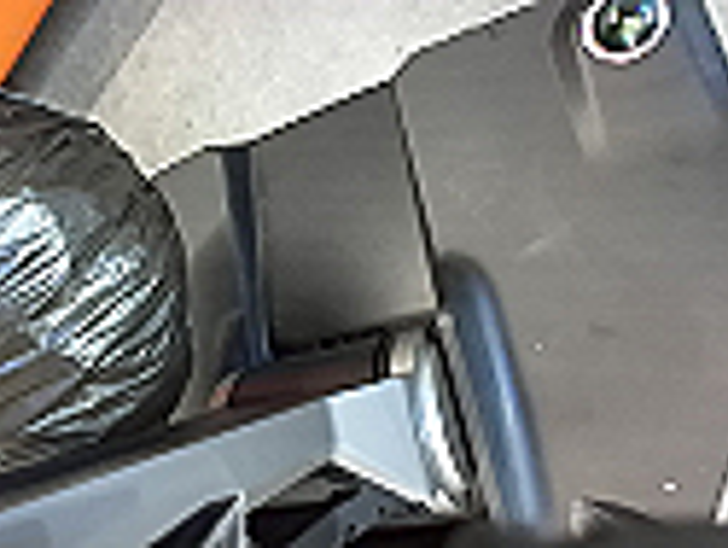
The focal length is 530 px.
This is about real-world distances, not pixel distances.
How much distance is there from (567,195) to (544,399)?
147 mm

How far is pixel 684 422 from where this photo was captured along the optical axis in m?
0.343

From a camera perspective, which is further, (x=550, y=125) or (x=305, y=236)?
(x=305, y=236)

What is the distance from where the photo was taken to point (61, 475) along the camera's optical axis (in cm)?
18.5

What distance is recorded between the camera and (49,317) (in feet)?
0.826

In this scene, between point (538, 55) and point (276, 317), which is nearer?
point (538, 55)

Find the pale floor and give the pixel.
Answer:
(276, 67)

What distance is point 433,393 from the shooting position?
344 millimetres

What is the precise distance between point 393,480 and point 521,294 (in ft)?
0.551

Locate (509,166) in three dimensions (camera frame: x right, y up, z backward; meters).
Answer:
(0.111, 0.083, -0.411)

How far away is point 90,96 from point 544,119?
93.3 centimetres

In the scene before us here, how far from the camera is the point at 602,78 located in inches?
15.12

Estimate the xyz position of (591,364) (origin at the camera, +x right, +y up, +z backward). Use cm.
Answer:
(15.4, -6.1, -36.6)

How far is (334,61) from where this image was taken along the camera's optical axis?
0.783m

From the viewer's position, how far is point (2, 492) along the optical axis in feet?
0.567

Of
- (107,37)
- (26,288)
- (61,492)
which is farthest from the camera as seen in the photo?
(107,37)

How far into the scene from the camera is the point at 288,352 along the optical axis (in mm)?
505

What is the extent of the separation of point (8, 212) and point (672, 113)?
40.7 cm
